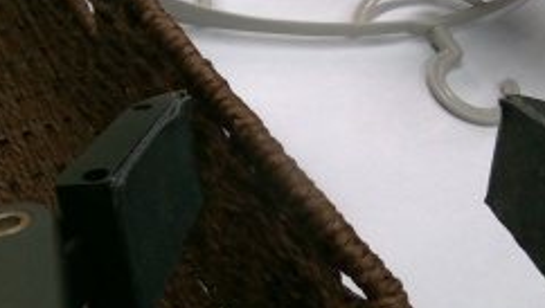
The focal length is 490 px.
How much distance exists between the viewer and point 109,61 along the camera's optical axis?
19.6 cm

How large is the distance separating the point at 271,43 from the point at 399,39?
0.093 metres

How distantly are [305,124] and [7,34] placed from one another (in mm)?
177

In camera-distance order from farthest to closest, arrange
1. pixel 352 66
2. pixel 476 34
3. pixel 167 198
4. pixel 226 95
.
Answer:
pixel 476 34
pixel 352 66
pixel 226 95
pixel 167 198

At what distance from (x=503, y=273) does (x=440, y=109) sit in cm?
11.2

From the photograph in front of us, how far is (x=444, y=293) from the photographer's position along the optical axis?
0.742 feet

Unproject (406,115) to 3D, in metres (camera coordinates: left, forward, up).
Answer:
(-0.082, 0.295, 0.024)

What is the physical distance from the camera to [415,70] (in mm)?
322

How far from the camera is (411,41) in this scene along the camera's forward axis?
341mm

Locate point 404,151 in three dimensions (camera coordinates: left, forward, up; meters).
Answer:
(-0.076, 0.277, 0.001)

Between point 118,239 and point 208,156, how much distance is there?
6.6 cm

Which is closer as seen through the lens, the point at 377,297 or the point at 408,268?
the point at 377,297

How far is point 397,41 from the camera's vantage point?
0.339 meters

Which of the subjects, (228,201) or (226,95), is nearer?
(226,95)

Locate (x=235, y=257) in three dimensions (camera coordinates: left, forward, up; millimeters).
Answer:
(12, 161, -34)

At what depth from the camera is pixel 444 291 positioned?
0.227 m

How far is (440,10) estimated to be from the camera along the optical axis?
368 mm

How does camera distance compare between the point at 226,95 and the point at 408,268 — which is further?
the point at 408,268

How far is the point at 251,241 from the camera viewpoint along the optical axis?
0.142m

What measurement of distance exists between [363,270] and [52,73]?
0.779ft

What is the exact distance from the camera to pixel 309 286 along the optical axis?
0.392 feet

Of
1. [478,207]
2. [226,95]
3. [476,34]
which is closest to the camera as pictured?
[226,95]
